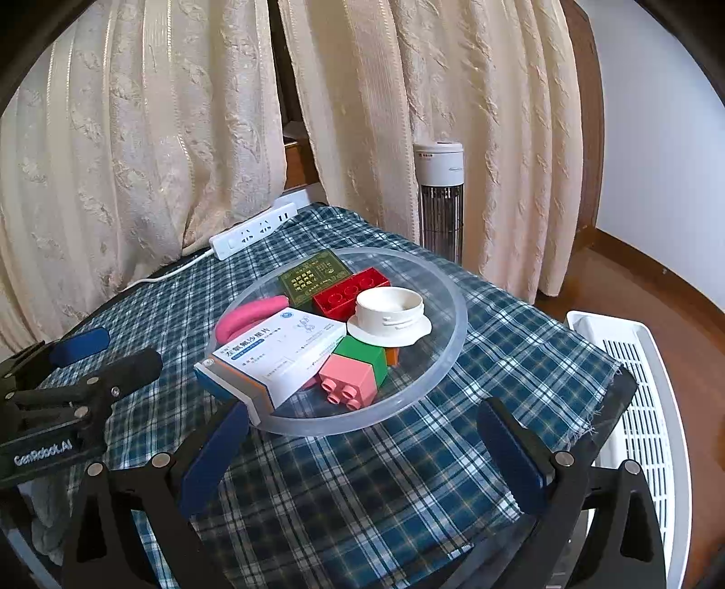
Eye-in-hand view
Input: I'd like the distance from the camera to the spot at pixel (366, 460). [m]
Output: Close to 0.159 meters.
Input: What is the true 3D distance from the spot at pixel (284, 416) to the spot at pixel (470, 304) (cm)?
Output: Just about 19.3 centimeters.
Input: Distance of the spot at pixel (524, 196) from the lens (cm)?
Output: I'd estimate 85.5 centimeters.
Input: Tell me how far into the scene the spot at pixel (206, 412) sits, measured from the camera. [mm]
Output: Looks like 200 millimeters.
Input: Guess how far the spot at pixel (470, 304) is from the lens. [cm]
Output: It's 25.6 centimeters away.
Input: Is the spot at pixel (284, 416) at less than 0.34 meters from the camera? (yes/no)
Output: yes
